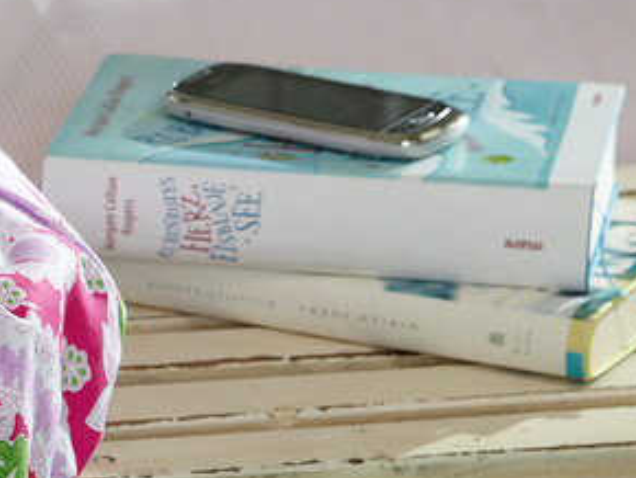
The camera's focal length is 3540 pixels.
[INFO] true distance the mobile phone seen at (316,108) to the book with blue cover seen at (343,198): 0.05 m
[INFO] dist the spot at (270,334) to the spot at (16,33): 0.25 m
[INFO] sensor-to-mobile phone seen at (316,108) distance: 1.32 m
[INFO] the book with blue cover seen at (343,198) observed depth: 1.29 m
